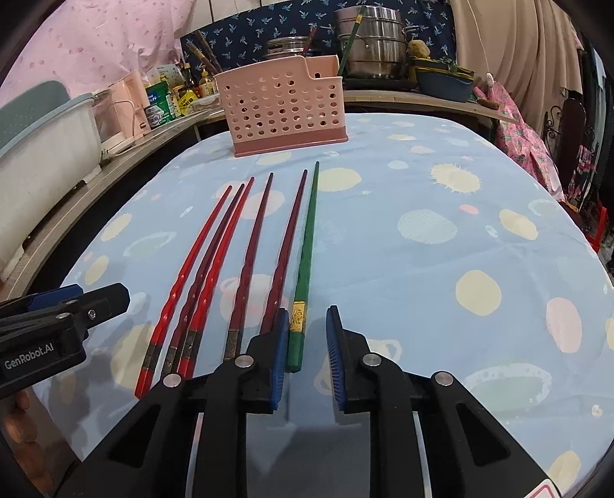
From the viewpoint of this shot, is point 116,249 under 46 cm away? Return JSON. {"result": true}
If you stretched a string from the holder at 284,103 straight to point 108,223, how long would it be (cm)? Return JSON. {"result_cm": 33.6}
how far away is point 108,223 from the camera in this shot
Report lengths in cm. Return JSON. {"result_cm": 28.3}
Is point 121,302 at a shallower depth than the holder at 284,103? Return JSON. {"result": true}
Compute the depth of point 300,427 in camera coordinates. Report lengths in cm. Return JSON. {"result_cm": 8.8}
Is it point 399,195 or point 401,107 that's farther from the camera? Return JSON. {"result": "point 401,107"}
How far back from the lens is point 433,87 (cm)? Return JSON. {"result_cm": 57.8}
